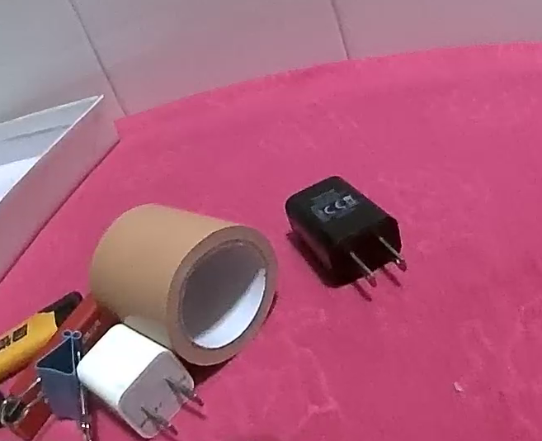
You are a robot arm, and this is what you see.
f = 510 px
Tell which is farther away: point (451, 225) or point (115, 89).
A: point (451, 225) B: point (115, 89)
B
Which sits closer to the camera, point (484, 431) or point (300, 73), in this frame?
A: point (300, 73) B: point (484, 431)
B
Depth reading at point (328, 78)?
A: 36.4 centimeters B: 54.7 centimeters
A
